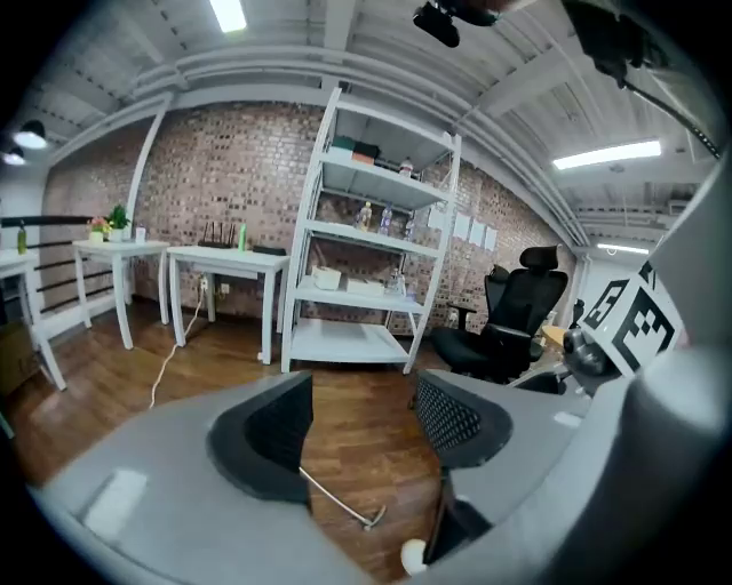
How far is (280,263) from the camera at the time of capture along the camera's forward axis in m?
1.118

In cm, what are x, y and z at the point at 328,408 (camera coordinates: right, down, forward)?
(-22.0, 69.5, 87.4)

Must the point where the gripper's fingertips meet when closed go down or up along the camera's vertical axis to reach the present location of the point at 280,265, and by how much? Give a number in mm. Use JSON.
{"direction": "up", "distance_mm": 220}

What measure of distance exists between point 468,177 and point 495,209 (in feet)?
2.073

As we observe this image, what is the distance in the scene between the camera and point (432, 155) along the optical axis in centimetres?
116.1

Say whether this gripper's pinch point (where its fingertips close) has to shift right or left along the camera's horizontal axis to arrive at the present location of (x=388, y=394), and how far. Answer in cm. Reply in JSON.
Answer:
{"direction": "right", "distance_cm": 14.1}

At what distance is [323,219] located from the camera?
149.8 cm

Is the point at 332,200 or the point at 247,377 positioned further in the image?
the point at 332,200

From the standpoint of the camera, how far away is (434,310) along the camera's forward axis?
2.011 m

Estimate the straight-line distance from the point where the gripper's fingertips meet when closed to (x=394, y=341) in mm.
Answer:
1503

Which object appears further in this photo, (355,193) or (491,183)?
(491,183)

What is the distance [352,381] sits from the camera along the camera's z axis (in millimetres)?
1157

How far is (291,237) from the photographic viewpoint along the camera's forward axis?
4.812 ft

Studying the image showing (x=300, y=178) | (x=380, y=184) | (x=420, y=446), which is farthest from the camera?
(x=300, y=178)

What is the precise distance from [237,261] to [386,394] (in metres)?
1.288

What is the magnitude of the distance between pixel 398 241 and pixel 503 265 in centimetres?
216.9

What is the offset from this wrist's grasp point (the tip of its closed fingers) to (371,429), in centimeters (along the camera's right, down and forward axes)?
(1.6, 70.8, 67.6)

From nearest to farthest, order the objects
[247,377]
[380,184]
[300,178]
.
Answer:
[247,377] < [380,184] < [300,178]

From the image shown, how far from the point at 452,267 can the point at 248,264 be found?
6.642 feet

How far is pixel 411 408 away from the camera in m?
0.970

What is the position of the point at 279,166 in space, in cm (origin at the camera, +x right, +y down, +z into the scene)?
(-79.8, -113.1, 128.7)

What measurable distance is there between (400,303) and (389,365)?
62.8cm

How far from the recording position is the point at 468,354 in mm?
783

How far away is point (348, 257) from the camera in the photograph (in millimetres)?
1624

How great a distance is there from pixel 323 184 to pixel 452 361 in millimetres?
1628

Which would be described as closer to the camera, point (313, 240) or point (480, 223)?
point (313, 240)

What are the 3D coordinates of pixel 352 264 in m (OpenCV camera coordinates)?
(-0.134, -0.239, 1.648)
